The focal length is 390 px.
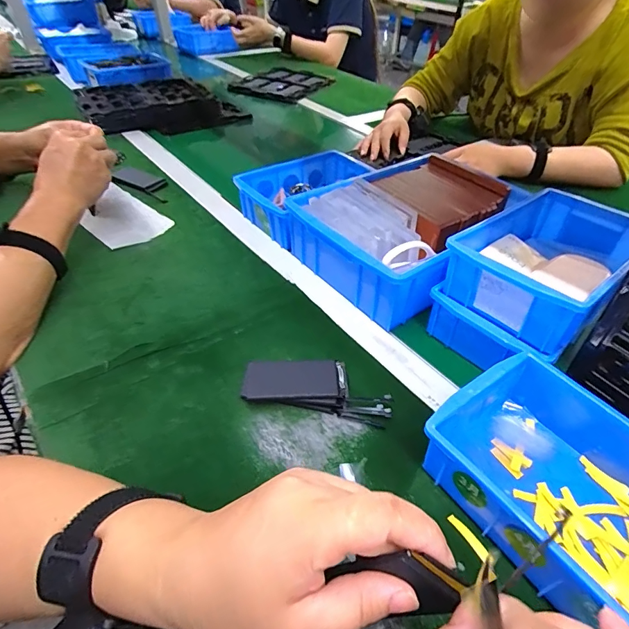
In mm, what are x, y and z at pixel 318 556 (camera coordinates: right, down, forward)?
(2, 93, 148)

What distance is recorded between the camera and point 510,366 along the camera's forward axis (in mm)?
323

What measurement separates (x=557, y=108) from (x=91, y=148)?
0.832 metres

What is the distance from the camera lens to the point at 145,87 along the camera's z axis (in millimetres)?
1028

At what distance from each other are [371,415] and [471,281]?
157mm

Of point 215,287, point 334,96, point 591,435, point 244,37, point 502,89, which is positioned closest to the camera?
point 591,435

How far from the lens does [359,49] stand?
1.509m

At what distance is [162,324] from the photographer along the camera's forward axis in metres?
0.448

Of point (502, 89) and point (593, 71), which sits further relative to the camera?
point (502, 89)

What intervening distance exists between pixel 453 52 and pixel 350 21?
2.516ft

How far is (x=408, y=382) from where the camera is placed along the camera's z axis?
0.389 metres

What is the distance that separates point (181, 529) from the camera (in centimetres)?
19.4

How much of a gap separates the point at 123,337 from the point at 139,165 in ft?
1.520

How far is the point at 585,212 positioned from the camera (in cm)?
43.6

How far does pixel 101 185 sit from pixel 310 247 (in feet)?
0.933

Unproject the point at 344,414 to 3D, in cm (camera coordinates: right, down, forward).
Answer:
(2.7, 9.3, 35.8)

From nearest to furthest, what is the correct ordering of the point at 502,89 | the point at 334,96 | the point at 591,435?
the point at 591,435 < the point at 502,89 < the point at 334,96

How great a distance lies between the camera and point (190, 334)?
43.3 cm

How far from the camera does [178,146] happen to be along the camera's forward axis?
95.1cm

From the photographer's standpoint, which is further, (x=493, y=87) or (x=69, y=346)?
(x=493, y=87)

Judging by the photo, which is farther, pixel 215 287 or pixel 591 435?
pixel 215 287

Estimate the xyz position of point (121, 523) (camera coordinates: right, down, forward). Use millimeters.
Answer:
(-100, 108, 204)

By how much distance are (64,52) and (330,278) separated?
1.297m
